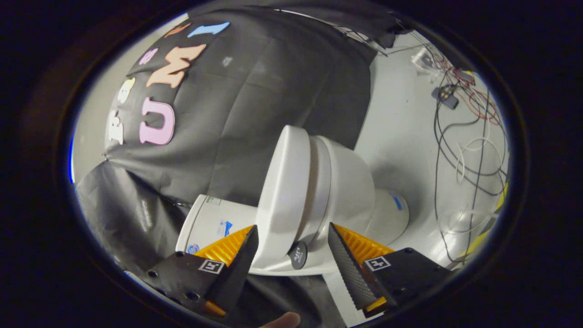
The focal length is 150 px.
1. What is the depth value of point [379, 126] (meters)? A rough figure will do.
around 0.63 m
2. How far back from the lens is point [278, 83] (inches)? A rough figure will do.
around 23 in
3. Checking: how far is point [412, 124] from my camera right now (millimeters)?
around 433 mm
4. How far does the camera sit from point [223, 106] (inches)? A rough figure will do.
around 23 in
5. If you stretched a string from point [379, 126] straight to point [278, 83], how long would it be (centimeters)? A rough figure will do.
around 54 cm
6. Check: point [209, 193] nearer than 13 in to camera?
no
